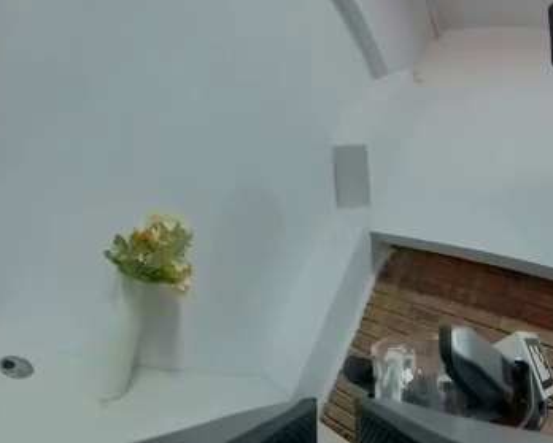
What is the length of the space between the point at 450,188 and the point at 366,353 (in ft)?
2.169

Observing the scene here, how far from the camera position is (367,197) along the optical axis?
2.653 feet

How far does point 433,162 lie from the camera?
79.0cm

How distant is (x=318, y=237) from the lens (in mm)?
856

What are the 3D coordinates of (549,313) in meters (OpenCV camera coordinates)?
(0.790, 0.217, 0.383)

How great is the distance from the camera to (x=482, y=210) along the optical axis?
22.72 inches

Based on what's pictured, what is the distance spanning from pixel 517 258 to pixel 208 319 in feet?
2.845

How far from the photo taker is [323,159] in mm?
846

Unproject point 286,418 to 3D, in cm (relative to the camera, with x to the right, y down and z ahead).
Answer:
(0.0, 7.7, 7.5)

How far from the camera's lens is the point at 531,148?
0.555 metres

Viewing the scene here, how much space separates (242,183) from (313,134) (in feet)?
1.037

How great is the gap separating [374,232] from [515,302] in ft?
1.764

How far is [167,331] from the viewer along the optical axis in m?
0.549

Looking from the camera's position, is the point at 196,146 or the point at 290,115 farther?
the point at 290,115

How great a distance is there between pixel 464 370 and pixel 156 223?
44.2 cm

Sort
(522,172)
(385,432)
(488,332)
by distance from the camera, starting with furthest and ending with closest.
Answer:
(522,172) > (488,332) > (385,432)

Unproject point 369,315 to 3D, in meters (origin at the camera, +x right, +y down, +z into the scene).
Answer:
(0.340, 0.342, 0.794)

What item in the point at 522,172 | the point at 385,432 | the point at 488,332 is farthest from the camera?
the point at 522,172

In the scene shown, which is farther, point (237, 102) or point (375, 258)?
point (375, 258)

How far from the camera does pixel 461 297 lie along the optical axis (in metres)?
0.602

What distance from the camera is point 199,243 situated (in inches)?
23.77

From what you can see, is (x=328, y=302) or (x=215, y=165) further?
(x=328, y=302)

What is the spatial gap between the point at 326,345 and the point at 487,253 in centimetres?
59.1
